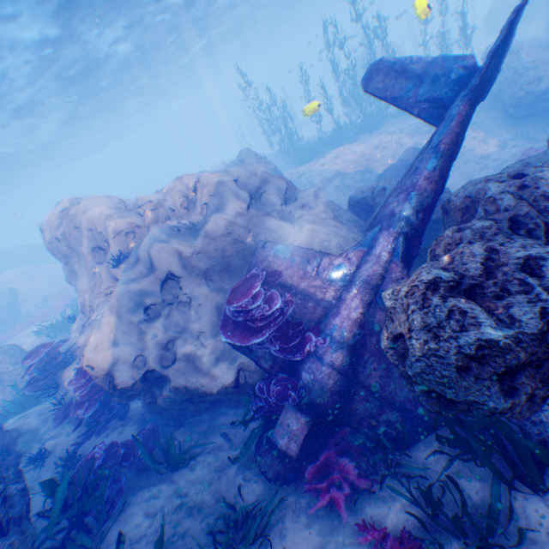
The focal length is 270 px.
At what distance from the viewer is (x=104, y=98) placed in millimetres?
27125

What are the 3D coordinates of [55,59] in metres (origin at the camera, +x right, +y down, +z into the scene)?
(-13.16, -12.90, 16.48)

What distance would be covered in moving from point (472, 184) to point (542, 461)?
3.66m

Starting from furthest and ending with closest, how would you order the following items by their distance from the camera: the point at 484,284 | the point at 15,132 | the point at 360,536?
the point at 15,132
the point at 360,536
the point at 484,284

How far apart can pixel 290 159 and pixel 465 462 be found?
23851 millimetres

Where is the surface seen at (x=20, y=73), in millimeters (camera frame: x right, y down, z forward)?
(-14666, -11599, 15828)

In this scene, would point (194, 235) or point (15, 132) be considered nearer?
point (194, 235)

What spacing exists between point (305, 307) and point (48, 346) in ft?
29.2

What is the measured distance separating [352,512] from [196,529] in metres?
2.77

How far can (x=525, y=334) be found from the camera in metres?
2.55

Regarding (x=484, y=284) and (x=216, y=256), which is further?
(x=216, y=256)

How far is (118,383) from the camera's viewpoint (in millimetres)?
6422

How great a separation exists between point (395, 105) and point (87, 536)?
1050cm

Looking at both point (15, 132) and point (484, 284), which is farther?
point (15, 132)

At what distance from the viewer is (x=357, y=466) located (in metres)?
5.03

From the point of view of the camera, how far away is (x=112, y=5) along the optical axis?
1479 cm

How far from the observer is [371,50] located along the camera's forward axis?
1803cm

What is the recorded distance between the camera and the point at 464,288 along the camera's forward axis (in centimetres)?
315

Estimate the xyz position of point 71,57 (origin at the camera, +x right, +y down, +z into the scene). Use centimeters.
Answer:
(-1277, -1364, 1728)

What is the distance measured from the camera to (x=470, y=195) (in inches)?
165

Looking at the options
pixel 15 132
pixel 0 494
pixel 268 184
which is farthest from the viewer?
pixel 15 132

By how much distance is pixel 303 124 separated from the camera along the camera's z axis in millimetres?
40219

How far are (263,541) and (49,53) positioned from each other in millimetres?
23872
